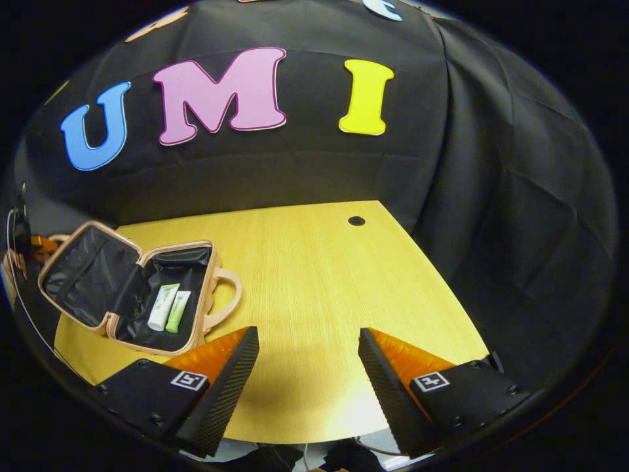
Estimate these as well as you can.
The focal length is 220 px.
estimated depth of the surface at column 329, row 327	368 mm.
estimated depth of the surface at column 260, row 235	598 mm.
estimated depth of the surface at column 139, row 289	363 mm.
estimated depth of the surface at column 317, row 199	718 mm.
